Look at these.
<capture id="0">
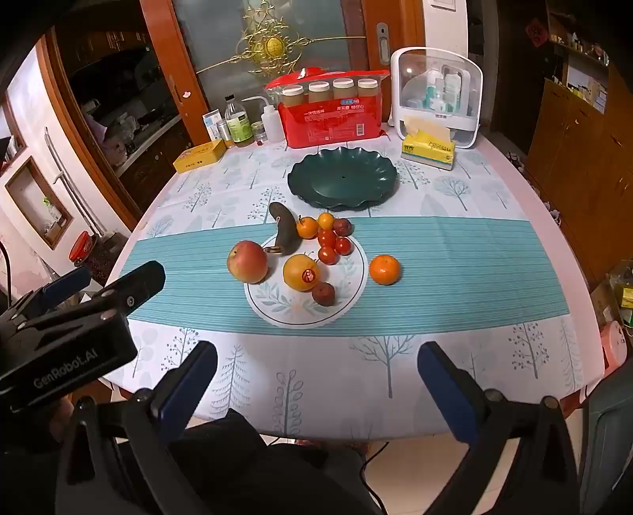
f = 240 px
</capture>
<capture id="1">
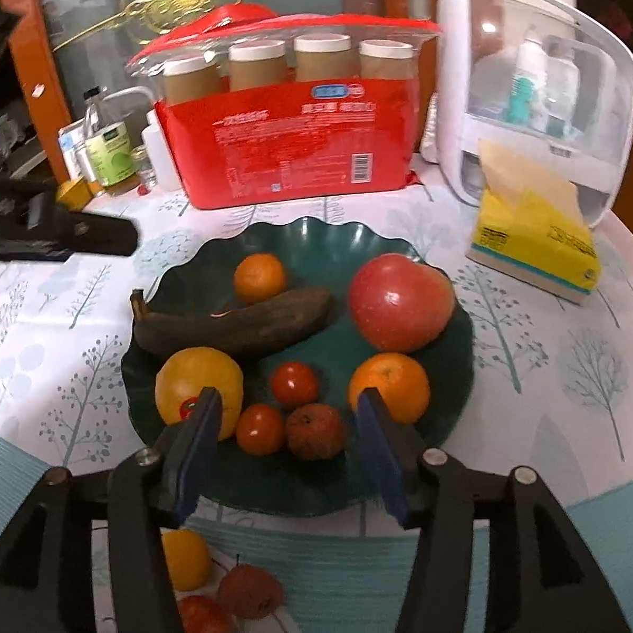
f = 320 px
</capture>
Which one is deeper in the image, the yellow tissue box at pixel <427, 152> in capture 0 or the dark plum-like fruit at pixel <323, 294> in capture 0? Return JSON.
{"estimate": "yellow tissue box"}
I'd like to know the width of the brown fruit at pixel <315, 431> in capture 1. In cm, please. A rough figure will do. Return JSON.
{"estimate_cm": 3}
